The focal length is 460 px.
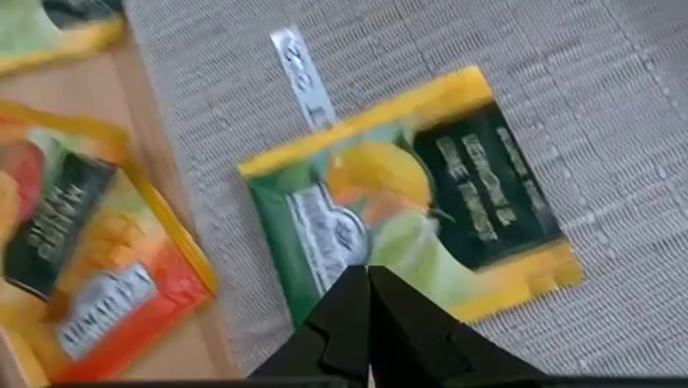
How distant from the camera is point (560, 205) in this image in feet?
0.414

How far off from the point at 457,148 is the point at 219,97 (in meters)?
0.077

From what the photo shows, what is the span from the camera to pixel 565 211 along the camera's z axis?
12.6cm

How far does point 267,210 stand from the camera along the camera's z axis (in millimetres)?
135

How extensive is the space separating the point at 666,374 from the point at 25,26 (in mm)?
231

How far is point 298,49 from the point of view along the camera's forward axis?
0.489 ft

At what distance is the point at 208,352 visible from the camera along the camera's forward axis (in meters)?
0.128

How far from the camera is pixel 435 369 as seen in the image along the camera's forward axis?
60 mm

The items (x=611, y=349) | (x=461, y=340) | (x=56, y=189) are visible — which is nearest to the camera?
(x=461, y=340)

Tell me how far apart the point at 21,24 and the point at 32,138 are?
5.1 cm

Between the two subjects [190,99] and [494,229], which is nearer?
[494,229]

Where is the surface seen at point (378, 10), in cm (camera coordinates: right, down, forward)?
(1.1, -5.9, 14.9)

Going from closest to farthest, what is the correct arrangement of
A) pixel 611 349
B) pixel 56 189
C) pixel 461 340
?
pixel 461 340 < pixel 611 349 < pixel 56 189

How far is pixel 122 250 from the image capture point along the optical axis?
0.135m

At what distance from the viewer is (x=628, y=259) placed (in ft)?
0.395

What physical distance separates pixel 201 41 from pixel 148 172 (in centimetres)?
4.8

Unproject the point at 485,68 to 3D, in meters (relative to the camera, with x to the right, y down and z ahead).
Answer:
(0.042, -0.038, 0.139)

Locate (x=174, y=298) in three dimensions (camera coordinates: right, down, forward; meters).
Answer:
(-0.049, 0.031, 0.130)

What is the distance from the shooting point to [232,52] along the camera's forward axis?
15.2cm

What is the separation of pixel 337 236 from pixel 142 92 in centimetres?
8.4

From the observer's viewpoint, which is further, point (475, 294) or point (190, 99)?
point (190, 99)

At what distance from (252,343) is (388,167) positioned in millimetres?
63

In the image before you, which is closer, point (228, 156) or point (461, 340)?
point (461, 340)
